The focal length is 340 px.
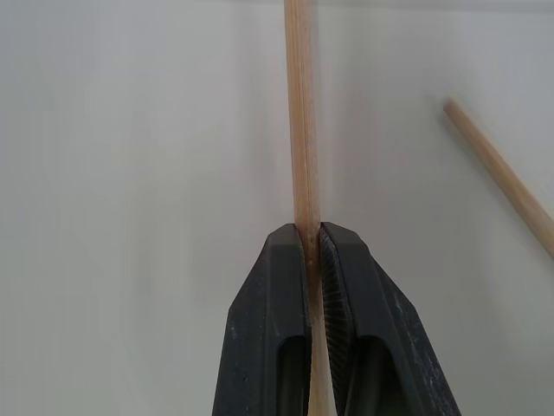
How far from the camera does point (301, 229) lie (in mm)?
93

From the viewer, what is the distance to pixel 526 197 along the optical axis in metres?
0.11

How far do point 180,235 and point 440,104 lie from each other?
10.0cm

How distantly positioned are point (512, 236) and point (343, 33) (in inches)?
3.51

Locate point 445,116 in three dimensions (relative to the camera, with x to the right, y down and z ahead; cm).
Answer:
(5.9, -3.3, 11.9)

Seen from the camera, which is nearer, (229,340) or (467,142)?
(229,340)

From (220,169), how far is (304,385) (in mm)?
73

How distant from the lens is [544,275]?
0.11 metres

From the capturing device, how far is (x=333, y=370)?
71 mm

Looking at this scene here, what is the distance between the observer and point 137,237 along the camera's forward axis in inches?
4.40

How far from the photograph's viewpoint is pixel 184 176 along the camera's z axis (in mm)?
115

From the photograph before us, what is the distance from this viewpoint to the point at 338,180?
0.11 meters

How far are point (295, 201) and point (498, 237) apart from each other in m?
0.07

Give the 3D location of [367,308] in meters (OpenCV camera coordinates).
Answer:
(0.017, 0.018, 0.063)

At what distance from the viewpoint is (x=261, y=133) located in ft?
0.38

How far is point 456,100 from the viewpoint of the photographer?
0.12 metres

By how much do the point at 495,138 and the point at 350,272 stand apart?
8.5 cm

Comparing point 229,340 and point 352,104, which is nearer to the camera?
point 229,340

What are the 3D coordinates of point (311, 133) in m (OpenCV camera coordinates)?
(0.010, -0.023, 0.101)

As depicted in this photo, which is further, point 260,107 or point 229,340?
point 260,107

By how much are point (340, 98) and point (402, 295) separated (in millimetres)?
73
